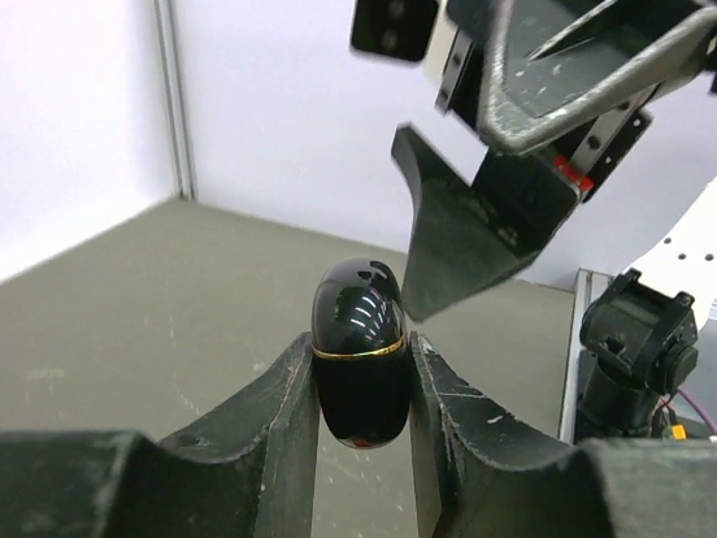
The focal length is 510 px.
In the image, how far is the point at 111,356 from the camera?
0.552 meters

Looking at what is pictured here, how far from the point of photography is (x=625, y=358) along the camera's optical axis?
418 millimetres

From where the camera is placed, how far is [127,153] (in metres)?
0.855

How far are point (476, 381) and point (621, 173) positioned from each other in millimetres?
367

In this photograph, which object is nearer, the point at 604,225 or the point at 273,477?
the point at 273,477

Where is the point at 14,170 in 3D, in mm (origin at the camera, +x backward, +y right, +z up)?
(-685, -465, 132)

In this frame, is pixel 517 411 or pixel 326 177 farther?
pixel 326 177

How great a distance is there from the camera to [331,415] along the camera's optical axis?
0.120 m

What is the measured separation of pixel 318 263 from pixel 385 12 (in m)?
0.518

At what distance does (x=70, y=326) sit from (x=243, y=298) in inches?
8.01

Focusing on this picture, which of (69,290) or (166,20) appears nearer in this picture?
(69,290)

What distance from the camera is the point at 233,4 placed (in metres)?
0.796

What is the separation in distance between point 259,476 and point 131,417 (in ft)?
1.568

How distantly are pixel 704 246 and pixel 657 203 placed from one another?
0.978 feet

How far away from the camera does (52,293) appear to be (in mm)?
653

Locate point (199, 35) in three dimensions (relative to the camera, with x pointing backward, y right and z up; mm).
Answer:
(-846, -264, 386)

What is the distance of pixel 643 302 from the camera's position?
42.3cm

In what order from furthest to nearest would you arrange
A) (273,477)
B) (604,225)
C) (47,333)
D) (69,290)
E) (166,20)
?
(166,20) > (604,225) > (69,290) > (47,333) > (273,477)

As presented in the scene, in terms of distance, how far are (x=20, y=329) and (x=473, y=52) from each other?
0.592m

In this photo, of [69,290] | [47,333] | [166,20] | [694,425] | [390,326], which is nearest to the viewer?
[390,326]

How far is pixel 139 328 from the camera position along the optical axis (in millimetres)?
599

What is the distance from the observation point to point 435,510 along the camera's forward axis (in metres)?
0.077

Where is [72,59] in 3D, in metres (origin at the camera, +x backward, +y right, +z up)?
(-0.727, -0.409, 0.299)
